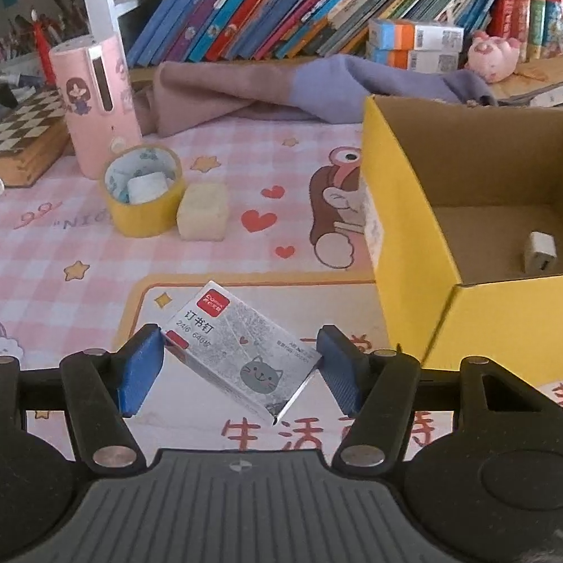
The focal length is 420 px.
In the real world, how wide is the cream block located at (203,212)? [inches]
About 1.9 in across.
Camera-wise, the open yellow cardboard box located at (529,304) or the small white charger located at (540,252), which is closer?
The open yellow cardboard box is nearer the lens.
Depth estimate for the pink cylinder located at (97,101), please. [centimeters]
Approximately 42.9 cm.
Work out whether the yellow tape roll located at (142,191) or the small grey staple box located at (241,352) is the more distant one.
The yellow tape roll lies farther out.
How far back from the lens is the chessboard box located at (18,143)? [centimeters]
Its depth is about 49.7 cm.
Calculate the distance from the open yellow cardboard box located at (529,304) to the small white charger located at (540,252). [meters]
approx 0.167 m
